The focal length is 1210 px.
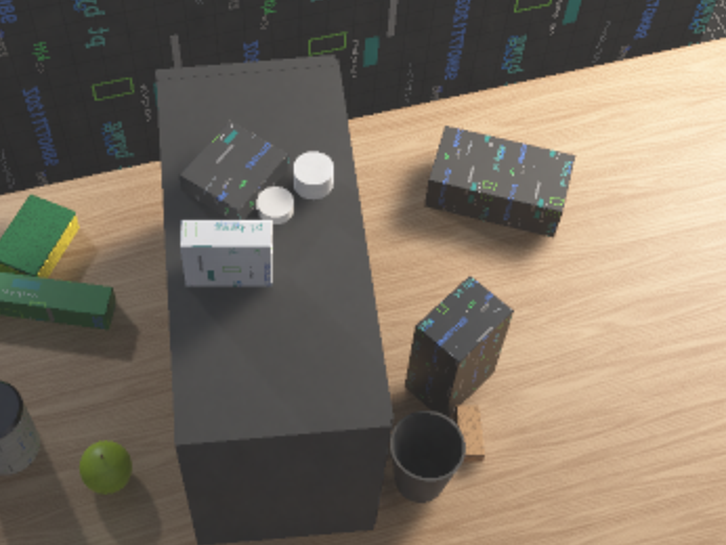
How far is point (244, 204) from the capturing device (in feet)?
3.935

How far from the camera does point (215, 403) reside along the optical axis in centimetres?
111.7

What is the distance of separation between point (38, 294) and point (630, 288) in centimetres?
73.7

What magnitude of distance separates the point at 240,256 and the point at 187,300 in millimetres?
80

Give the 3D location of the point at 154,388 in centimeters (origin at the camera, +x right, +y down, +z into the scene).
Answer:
(-25.2, 14.1, 144.3)

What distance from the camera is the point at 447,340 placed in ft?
4.323

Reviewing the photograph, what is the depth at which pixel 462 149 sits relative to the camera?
1568 mm

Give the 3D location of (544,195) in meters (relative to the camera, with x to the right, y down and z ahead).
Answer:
(0.226, -0.096, 1.537)

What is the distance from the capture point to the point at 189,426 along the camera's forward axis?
3.624 feet

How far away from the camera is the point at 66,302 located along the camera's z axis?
1.452 meters

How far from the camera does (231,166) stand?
4.005 ft

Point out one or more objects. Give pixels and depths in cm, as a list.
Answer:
- box [36, 298]: 145.3 cm
- sponge [34, 240]: 149.6 cm

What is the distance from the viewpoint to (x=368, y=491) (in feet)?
4.128

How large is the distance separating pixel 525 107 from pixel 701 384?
0.451 metres
